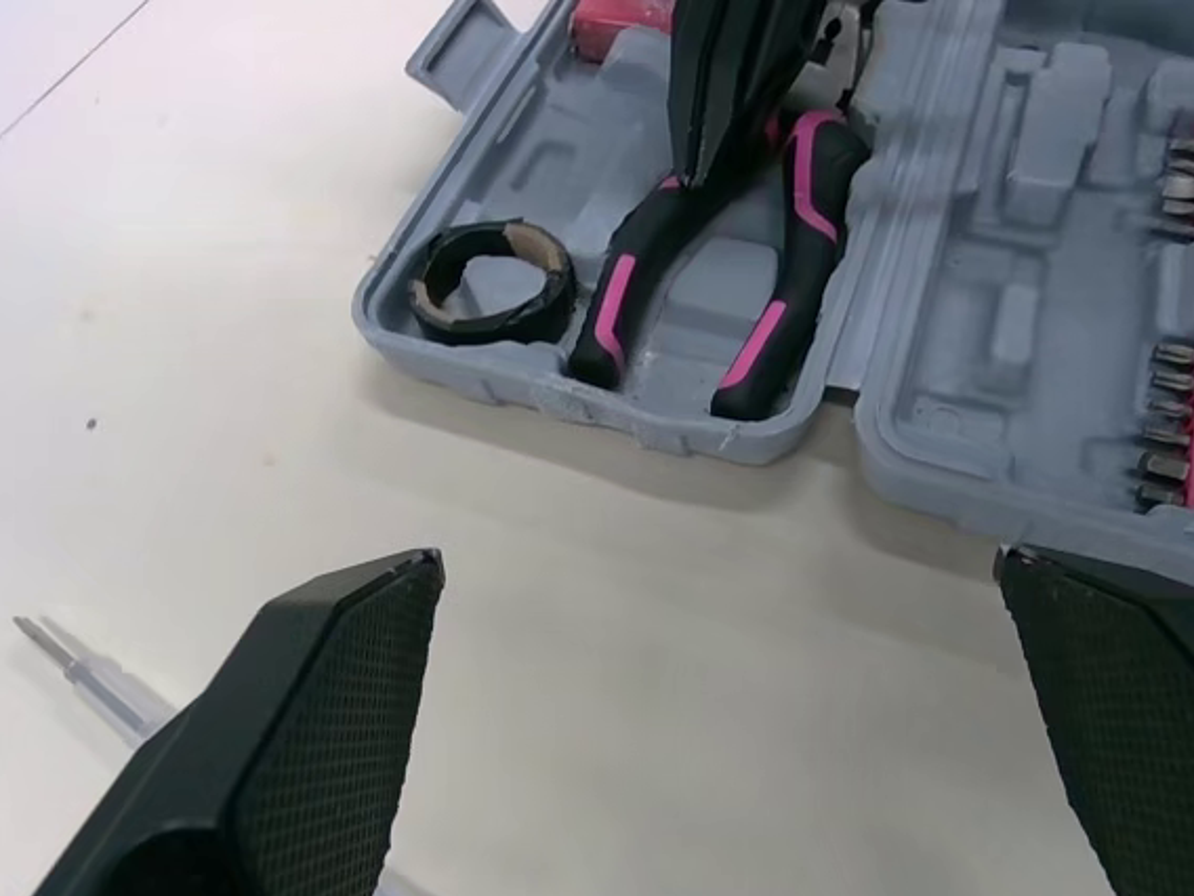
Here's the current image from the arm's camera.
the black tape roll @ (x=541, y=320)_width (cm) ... 4.5
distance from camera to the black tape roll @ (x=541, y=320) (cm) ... 21.8
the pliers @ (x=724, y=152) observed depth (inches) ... 8.8
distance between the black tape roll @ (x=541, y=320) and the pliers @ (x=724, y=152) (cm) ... 6.8
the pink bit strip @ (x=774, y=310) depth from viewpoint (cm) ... 20.4
